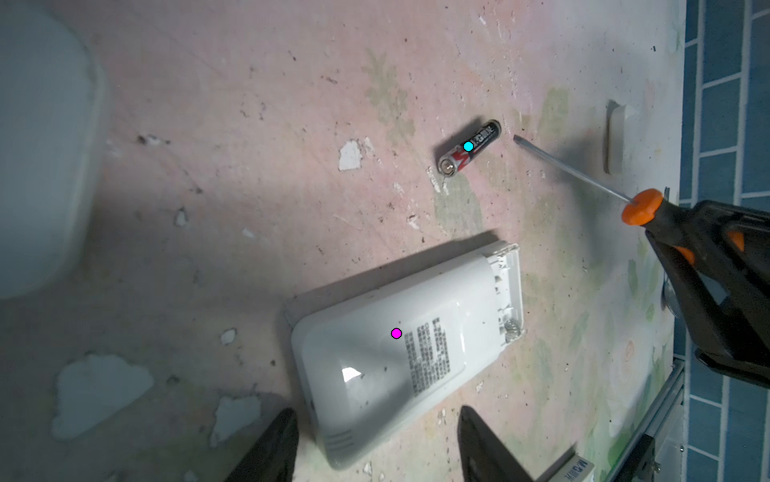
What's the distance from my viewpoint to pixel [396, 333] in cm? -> 10.1 cm.
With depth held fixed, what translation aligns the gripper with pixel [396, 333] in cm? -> 0.9 cm to the right, then 2.0 cm up.
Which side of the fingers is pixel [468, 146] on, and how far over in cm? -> 4.7 cm to the right.
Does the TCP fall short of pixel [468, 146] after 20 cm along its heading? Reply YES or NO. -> NO.
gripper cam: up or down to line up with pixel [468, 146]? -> Up.
